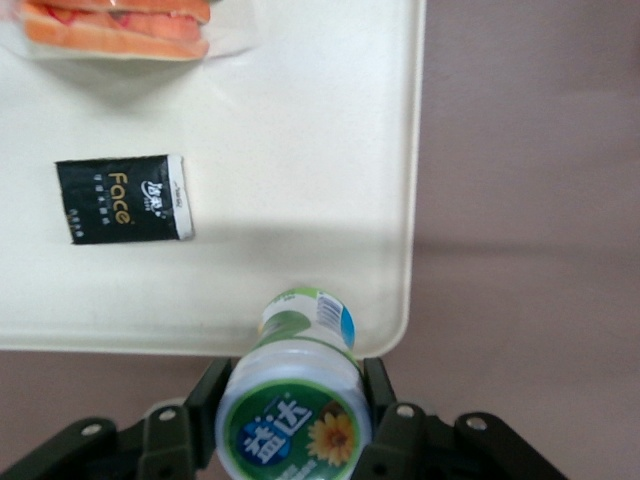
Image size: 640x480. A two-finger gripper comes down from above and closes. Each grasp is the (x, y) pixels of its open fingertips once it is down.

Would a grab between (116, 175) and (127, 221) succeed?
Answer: No

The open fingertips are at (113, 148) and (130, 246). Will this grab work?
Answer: Yes

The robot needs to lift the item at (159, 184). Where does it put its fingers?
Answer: [[124, 140], [143, 252]]

